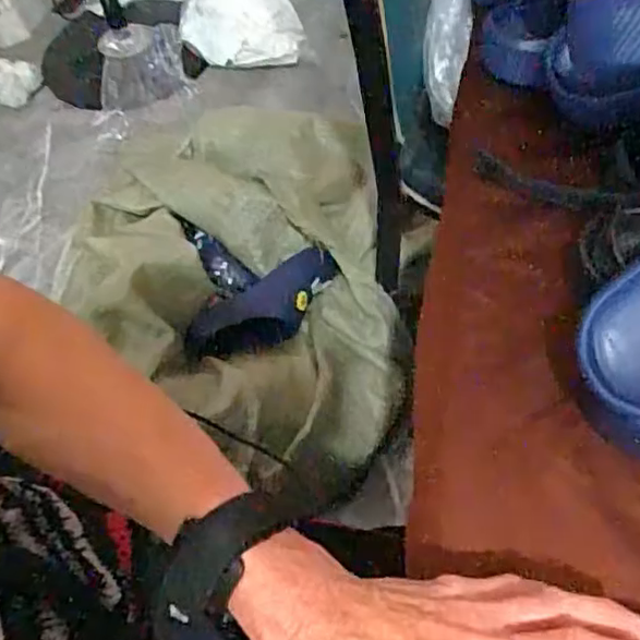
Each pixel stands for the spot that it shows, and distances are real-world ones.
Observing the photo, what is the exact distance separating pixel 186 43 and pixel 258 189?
0.698 m

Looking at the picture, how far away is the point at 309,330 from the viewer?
1.071m

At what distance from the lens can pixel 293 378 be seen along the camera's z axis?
944 mm

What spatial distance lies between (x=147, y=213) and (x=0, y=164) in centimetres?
60.7

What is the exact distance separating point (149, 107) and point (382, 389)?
3.097ft

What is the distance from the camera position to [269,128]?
1.192 m

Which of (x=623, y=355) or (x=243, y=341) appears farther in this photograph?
(x=243, y=341)

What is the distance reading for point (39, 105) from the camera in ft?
5.061

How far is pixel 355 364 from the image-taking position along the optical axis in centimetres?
98.1

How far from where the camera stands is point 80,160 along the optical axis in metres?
1.501

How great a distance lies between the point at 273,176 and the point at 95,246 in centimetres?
31.6

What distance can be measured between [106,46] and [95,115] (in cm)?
18.2

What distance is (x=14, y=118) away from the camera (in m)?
1.548

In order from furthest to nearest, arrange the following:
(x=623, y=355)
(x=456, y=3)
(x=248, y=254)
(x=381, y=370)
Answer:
1. (x=248, y=254)
2. (x=381, y=370)
3. (x=456, y=3)
4. (x=623, y=355)

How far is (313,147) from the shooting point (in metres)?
1.184

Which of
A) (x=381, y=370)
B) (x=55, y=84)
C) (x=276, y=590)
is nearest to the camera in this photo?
(x=276, y=590)

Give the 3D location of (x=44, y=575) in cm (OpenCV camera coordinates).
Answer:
(-16.1, 14.8, 40.6)

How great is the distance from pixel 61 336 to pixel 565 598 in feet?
0.883

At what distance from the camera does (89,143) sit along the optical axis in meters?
1.505

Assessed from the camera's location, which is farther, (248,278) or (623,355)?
(248,278)

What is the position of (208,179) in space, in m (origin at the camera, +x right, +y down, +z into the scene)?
(-0.195, -0.249, 1.147)

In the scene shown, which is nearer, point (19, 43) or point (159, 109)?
point (159, 109)

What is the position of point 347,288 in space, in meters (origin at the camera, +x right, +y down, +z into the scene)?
(0.043, -0.052, 1.039)
